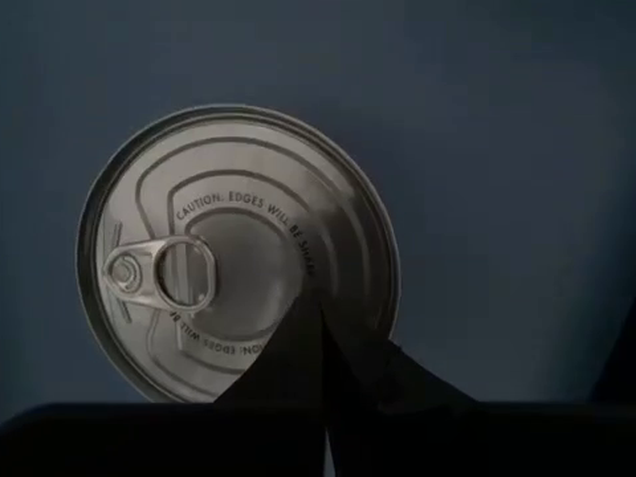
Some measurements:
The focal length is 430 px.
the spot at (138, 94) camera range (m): 0.133
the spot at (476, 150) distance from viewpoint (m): 0.127
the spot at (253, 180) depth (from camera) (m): 0.113
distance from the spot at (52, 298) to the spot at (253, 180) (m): 0.095
